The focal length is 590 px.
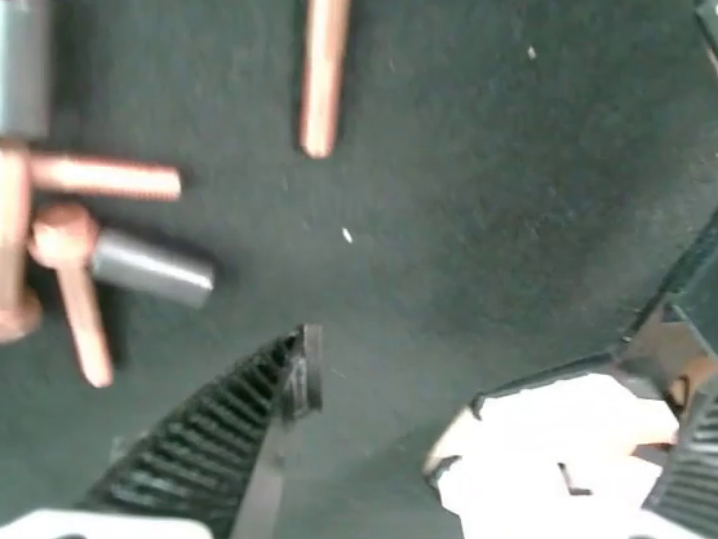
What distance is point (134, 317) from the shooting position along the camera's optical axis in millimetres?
209

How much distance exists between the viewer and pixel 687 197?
194mm

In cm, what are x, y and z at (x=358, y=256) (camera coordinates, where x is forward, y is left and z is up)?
(19.8, 0.0, 0.4)

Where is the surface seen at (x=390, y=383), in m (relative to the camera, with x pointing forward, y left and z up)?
(0.240, -0.013, -0.046)

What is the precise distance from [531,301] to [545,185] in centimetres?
4.9

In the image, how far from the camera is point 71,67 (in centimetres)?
15.7

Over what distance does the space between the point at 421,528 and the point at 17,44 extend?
0.277 m

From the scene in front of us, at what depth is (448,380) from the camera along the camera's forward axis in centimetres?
24.1

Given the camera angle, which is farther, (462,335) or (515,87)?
(462,335)

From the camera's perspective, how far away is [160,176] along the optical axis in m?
0.176

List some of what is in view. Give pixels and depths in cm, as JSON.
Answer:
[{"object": "lone copper bolt", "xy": [324, 51], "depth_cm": 15.7}, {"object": "black mat", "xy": [509, 154], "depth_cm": 17.9}]

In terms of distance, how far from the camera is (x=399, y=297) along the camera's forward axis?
21.0 centimetres

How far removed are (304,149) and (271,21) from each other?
36 millimetres

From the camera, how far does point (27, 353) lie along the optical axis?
0.216 meters

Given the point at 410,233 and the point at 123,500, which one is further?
the point at 410,233

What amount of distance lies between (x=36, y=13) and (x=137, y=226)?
0.065 meters

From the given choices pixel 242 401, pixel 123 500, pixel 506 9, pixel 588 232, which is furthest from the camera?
pixel 588 232

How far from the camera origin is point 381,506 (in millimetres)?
295
